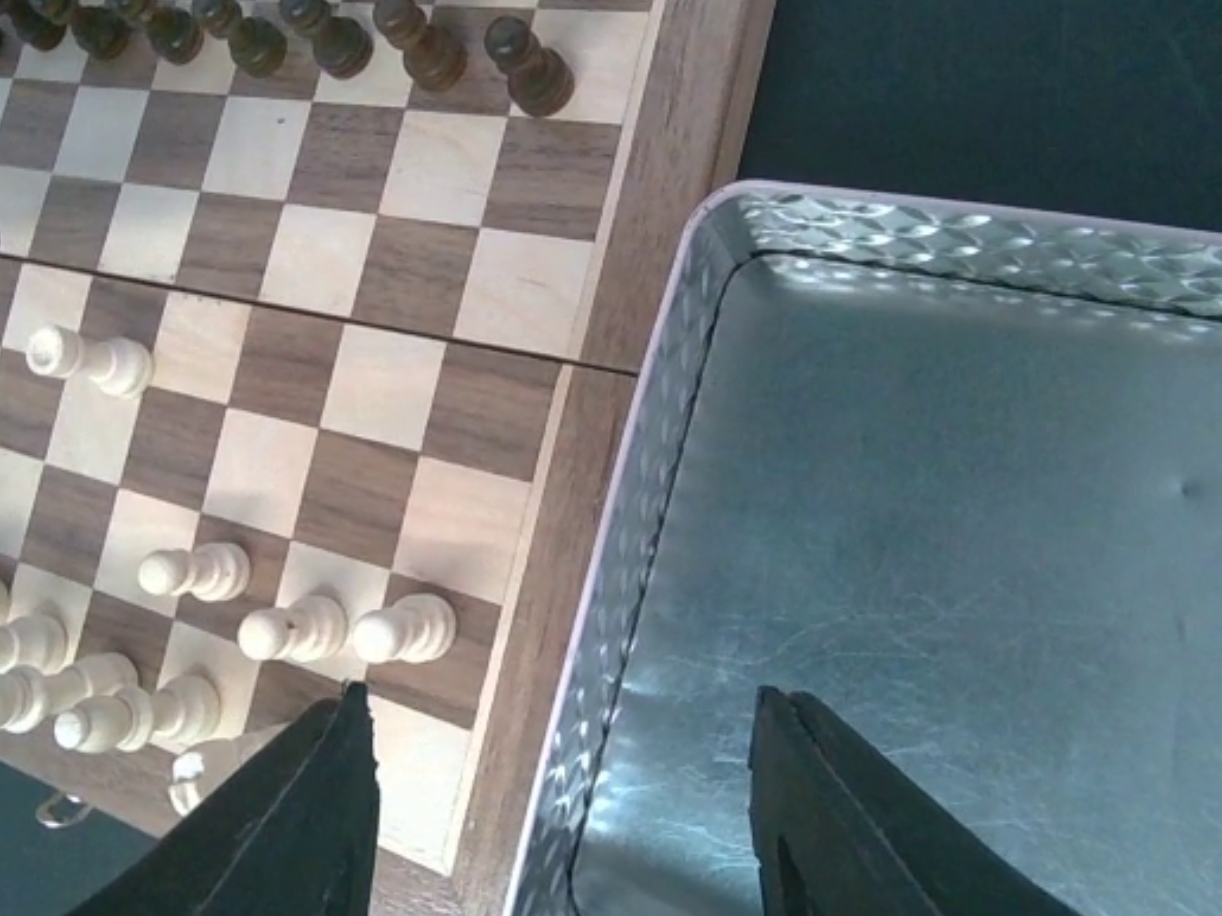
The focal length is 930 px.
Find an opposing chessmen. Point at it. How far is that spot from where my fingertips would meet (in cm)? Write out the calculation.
Where the fingertips would meet: at (563, 746), depth ≈ 9.6 cm
Opposing chessmen: at (257, 46), depth ≈ 25.6 cm
Ahead = object depth − fingertip depth = 25.6 − 9.6 = 16.0 cm
Right of the fingertips ≈ -8.0 cm
Down from the fingertips ≈ -13.8 cm
Distance = √(ahead² + right² + down²) = √(16.0² + (-8.0)² + (-13.8)²) = 22.6 cm
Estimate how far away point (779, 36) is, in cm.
23.8
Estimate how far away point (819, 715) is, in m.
0.083
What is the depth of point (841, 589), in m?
0.209
